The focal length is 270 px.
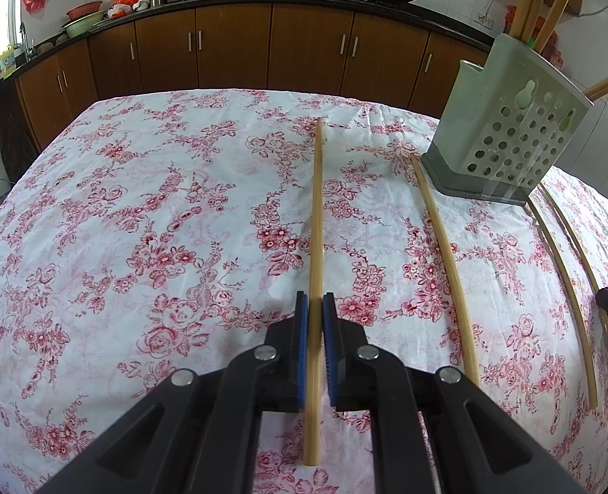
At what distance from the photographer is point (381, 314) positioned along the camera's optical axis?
0.443ft

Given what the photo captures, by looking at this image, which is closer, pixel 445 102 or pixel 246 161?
pixel 246 161

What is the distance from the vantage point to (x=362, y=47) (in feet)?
3.282

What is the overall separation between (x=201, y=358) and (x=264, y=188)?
119 mm

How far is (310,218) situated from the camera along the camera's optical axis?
6.68 inches

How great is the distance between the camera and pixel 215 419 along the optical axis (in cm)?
5.2

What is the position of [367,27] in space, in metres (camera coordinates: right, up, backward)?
(0.293, 1.027, -0.909)

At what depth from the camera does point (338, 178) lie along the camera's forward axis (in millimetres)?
198

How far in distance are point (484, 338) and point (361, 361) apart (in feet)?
0.353

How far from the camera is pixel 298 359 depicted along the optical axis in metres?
0.080

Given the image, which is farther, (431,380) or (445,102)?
(445,102)

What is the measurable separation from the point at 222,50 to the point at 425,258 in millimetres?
1399

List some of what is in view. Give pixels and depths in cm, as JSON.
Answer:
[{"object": "bamboo chopstick", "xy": [317, 196], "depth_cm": 18.0}, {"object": "pale green perforated holder", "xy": [508, 140], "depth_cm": 15.4}, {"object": "flowered tablecloth", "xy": [139, 236], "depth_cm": 14.7}]

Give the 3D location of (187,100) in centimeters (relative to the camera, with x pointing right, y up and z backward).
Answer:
(-14.4, 17.6, -26.7)

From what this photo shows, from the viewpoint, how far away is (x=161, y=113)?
0.807 ft

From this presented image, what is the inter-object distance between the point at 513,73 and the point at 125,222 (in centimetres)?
28.1

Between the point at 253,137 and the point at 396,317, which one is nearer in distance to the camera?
the point at 396,317

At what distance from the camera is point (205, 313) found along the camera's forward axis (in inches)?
4.90
